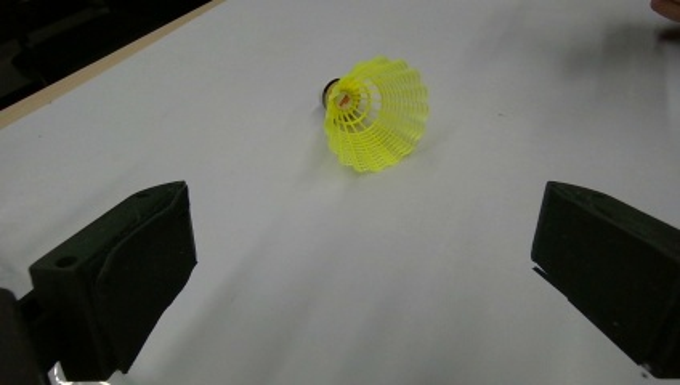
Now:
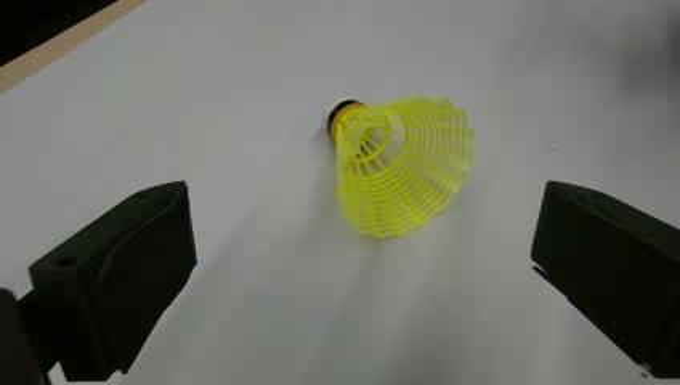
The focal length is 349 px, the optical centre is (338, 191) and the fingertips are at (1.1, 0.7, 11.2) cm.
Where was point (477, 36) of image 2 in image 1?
[450, 38]
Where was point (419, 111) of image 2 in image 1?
[387, 77]
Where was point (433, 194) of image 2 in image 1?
[402, 143]
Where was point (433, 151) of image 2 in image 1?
[401, 110]
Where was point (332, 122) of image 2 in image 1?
[325, 95]
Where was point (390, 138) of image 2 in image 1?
[371, 106]
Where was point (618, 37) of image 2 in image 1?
[564, 38]
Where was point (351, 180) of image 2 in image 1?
[339, 134]
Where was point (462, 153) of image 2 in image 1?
[421, 107]
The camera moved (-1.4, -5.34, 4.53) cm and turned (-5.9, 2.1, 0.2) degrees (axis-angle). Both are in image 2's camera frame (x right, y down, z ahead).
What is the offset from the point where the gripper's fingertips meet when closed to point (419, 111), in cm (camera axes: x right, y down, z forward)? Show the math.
Match in image 1: (387, 77)
Lens distortion: small
Corrected for the turn = (387, 77) rotated by (5.9, -2.1, -0.2) degrees = (375, 36)
Shift in y = 36 − 111 = -75 px
Pixels from centre = 36 − 191 = -155 px
Depth = (focal length × move down − pixels from centre × move ahead) / shift = (349 × (-5.34) − (-155) × 4.53) / (-75) = (-1863.66 − (-702.15)) / (-75) = -1161.51 / (-75) = 15.5 cm
Right of the camera = (x − centre x) × depth / focal length = (419 − 338) × 15.5 / 349 = 3.6 cm
Down from the camera = (y − centre y) × depth / focal length = (111 − 191) × 15.5 / 349 = -3.6 cm
Offset = (right, down, depth) − fingertips = (3.6, -3.6, 15.5) − (1.1, 0.7, 11.2) = (2.5, -4.3, 4.3) cm
Is that point where the fingertips would close? no
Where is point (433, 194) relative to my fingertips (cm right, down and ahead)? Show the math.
Match in image 1: (402, 143)
Lens distortion: small
Corrected for the turn = (402, 143) rotated by (5.9, -2.1, -0.2) degrees = (390, 106)
Shift in y = 106 − 194 = -88 px
Pixels from centre = 106 − 191 = -85 px
Depth = (focal length × move down − pixels from centre × move ahead) / shift = (349 × (-5.34) − (-85) × 4.53) / (-88) = (-1863.66 − (-385.05)) / (-88) = -1478.61 / (-88) = 16.8 cm
Right of the camera = (x − centre x) × depth / focal length = (433 − 338) × 16.8 / 349 = 4.6 cm
Down from the camera = (y − centre y) × depth / focal length = (194 − 191) × 16.8 / 349 = 0.1 cm
Offset = (right, down, depth) − fingertips = (4.6, 0.1, 16.8) − (1.1, 0.7, 11.2) = (3.5, -0.6, 5.6) cm
Is that point where the fingertips would close? no
